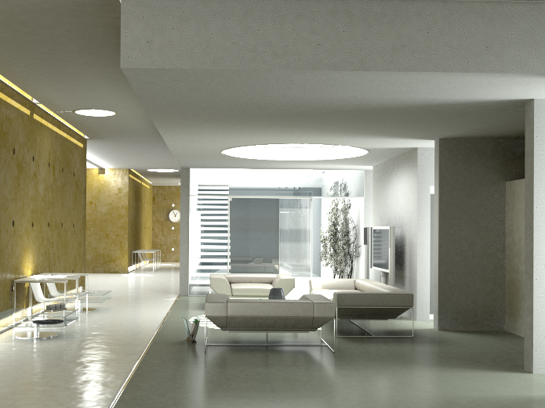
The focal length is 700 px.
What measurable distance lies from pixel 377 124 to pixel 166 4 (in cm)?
376

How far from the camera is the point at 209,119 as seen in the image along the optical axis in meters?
8.28

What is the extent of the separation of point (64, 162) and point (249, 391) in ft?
26.2

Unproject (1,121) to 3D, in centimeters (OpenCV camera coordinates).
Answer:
(-353, -107, 893)

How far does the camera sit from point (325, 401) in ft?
18.4

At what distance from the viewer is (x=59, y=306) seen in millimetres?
9001

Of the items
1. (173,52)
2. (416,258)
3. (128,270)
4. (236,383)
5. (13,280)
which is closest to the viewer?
(173,52)

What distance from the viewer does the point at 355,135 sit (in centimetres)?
969

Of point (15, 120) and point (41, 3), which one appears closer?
point (41, 3)

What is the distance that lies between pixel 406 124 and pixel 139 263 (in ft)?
59.4

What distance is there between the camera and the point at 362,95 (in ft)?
22.5

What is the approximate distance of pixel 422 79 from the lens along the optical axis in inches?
241

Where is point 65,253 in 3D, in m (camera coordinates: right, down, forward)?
(-3.84, 0.92, 12.71)

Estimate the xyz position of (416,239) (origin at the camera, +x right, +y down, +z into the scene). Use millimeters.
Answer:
(2241, 553, 10947)

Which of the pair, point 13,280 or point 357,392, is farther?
point 13,280

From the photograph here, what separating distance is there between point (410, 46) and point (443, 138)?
428 centimetres

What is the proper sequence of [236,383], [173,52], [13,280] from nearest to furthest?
[173,52]
[236,383]
[13,280]

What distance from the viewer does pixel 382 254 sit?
1224 centimetres

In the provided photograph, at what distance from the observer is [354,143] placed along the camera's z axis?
34.6ft

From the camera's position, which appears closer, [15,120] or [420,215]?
[15,120]

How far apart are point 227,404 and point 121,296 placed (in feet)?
30.0

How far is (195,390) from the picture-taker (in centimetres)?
590

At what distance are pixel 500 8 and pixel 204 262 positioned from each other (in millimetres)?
9742
